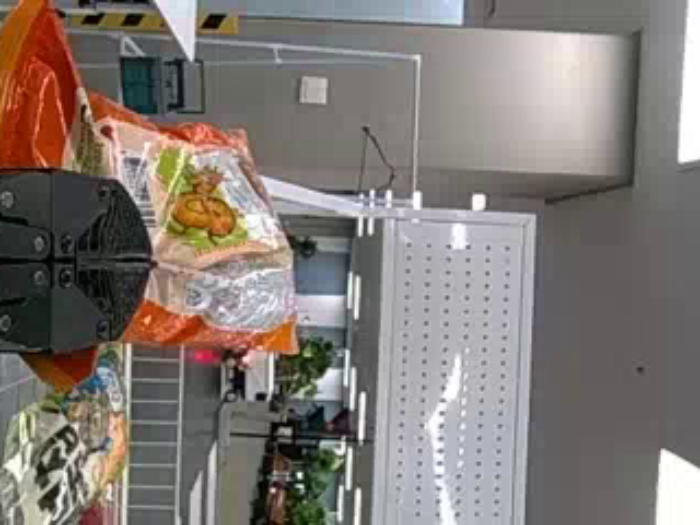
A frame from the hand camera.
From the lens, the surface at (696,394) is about 1.93 m away.
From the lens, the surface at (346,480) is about 6.73 m away.
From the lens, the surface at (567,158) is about 2.31 m away.
